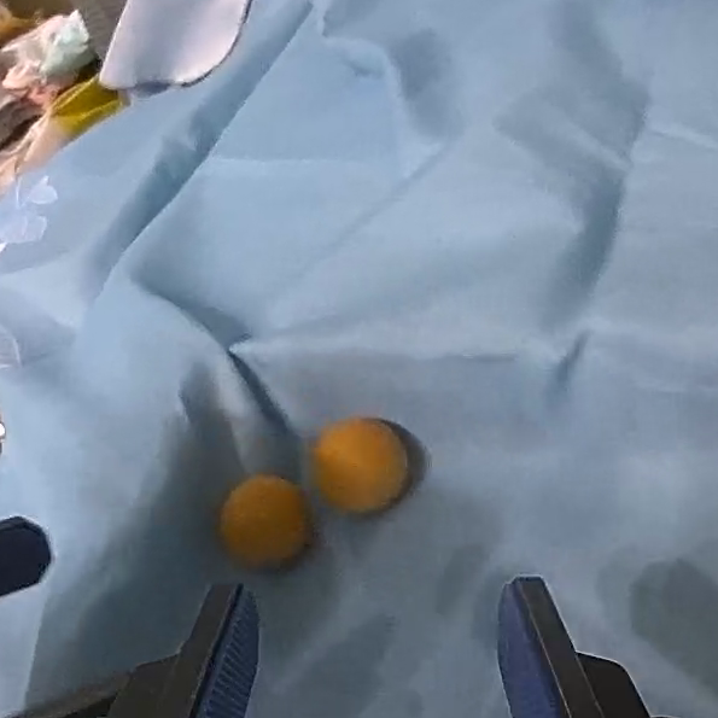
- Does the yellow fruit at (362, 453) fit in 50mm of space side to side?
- yes
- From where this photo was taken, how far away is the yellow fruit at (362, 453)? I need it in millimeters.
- 201mm
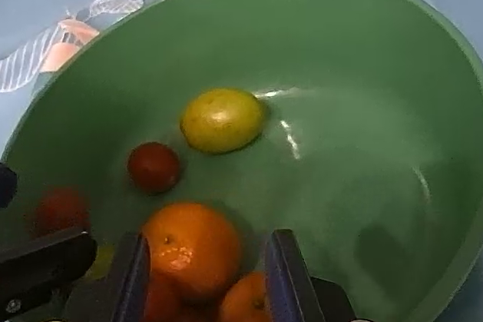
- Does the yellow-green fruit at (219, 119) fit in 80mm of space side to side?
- yes
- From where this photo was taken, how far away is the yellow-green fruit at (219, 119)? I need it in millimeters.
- 247mm
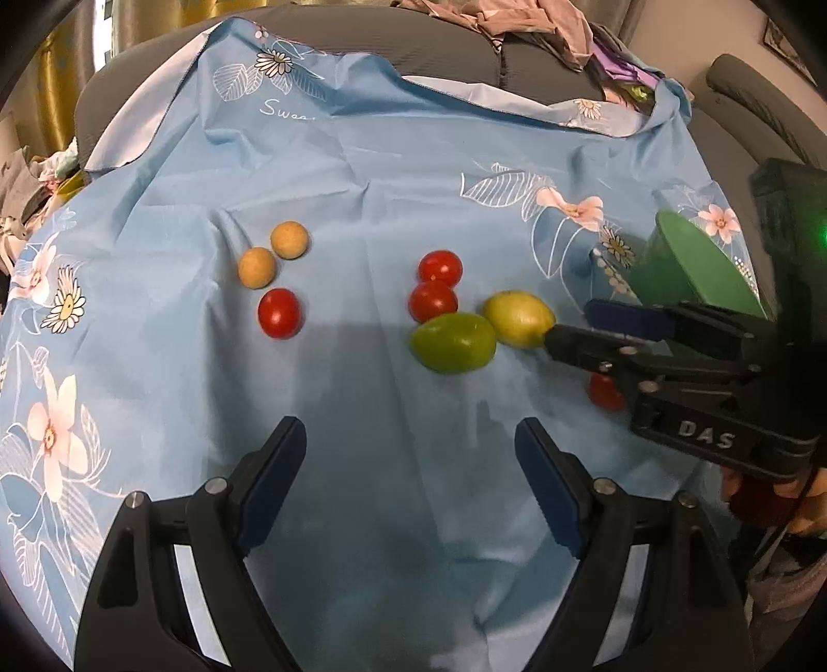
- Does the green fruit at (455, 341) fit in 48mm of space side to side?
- yes
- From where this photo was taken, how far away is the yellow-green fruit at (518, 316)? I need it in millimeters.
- 178mm
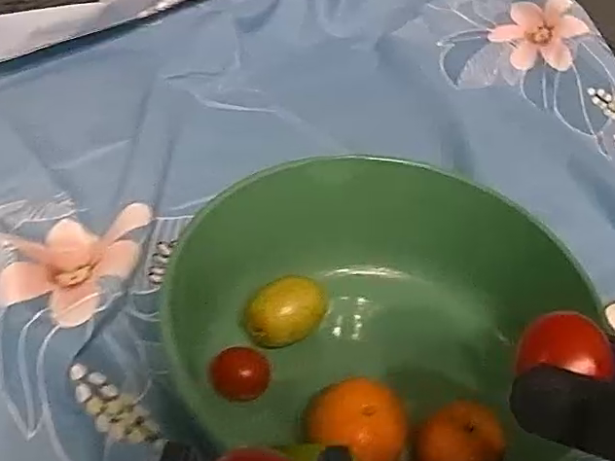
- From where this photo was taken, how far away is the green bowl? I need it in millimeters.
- 344mm
